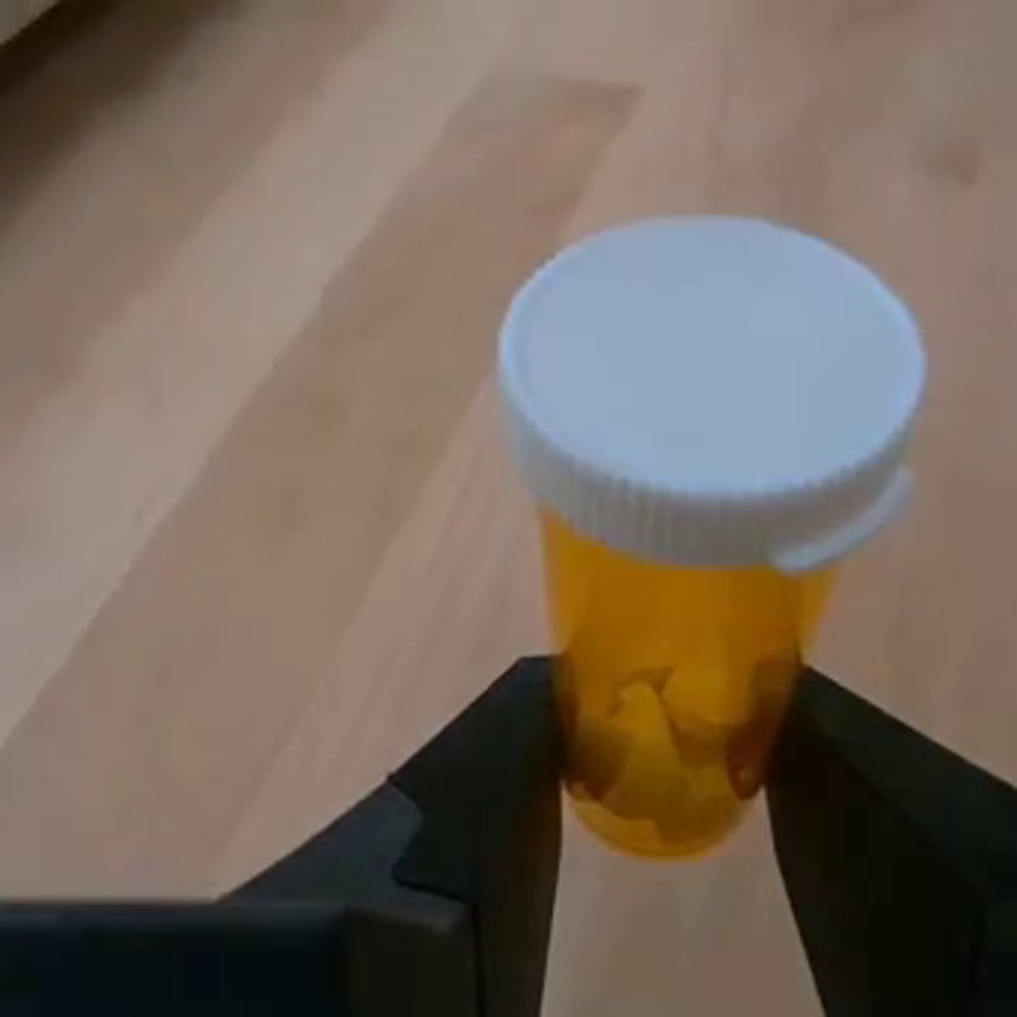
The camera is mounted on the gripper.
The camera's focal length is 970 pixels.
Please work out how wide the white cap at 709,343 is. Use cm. about 2.4 centimeters
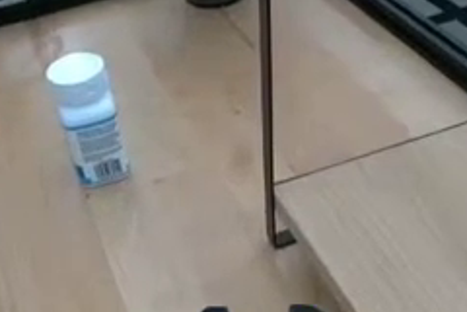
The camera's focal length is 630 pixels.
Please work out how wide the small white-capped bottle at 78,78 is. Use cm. about 3.6 centimeters
